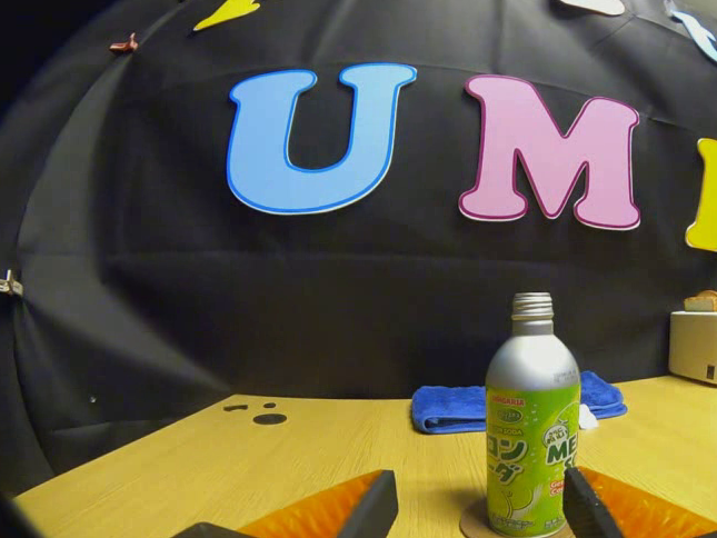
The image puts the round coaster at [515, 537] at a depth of 16 cm.
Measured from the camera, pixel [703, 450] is 20 cm away.
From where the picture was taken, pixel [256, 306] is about 59 cm away.
